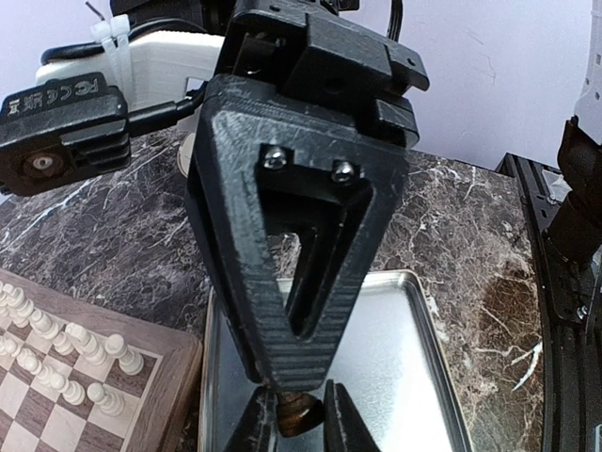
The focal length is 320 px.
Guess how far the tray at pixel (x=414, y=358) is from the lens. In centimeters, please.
21.0 cm from the camera.
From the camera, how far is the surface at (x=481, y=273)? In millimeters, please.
I'd estimate 265 mm.
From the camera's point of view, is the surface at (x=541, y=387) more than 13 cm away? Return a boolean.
True
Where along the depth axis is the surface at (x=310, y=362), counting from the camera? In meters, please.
Depth: 0.085 m.
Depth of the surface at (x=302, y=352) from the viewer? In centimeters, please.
Approximately 8.4 cm.
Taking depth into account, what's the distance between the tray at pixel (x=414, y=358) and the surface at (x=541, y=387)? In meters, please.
My estimate is 0.114 m.
